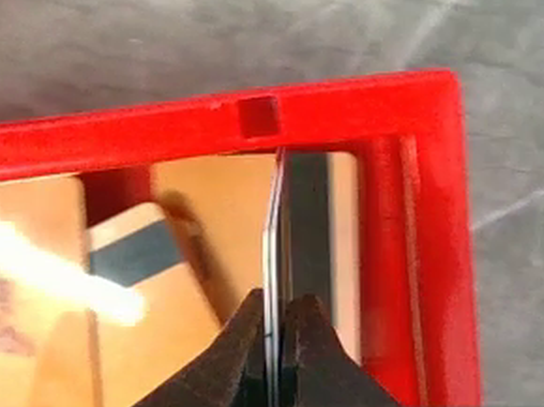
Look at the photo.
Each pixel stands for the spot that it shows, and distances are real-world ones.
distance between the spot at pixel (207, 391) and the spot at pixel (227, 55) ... 126mm
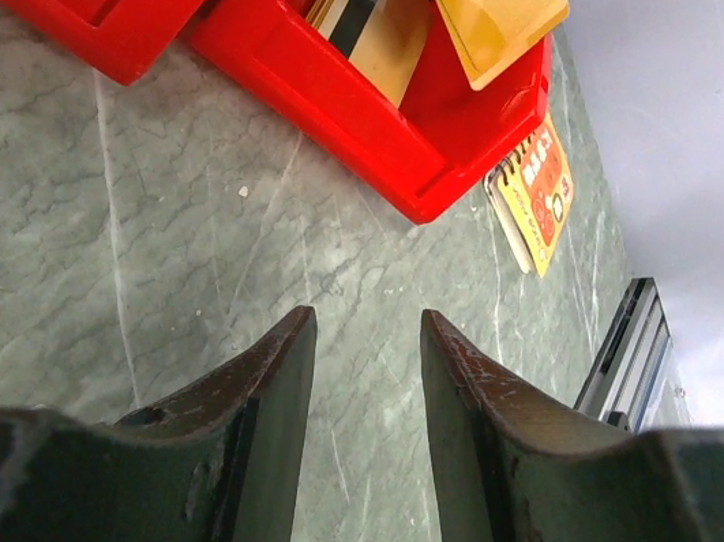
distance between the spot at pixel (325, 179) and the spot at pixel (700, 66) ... 401mm
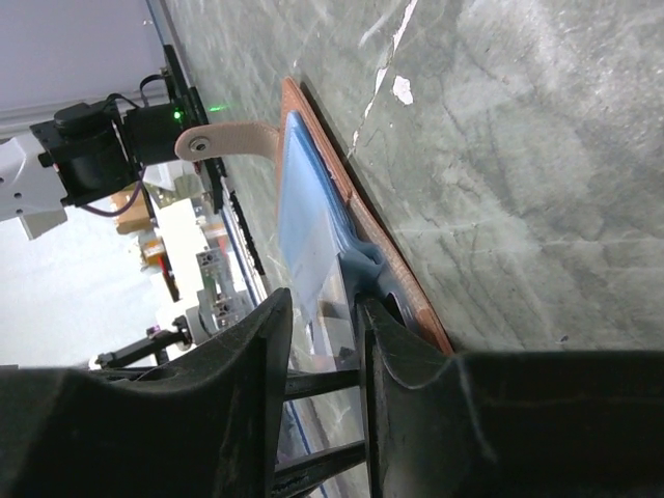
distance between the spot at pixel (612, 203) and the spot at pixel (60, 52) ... 790mm
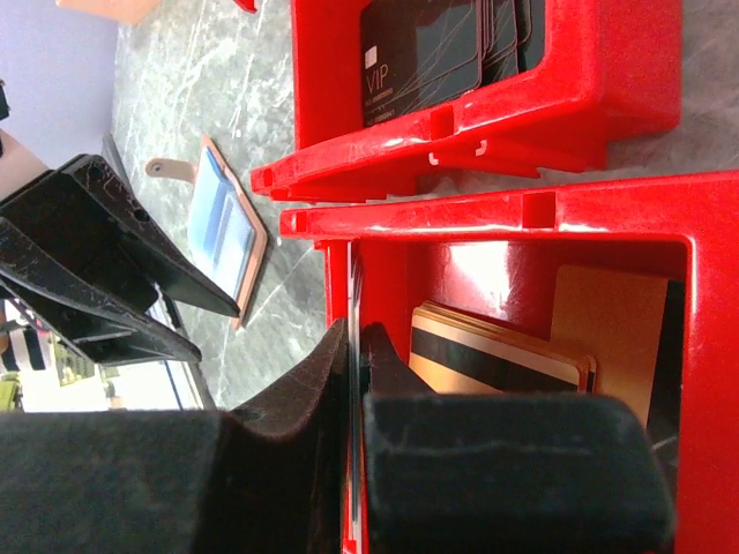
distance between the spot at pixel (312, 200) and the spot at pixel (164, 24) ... 478mm
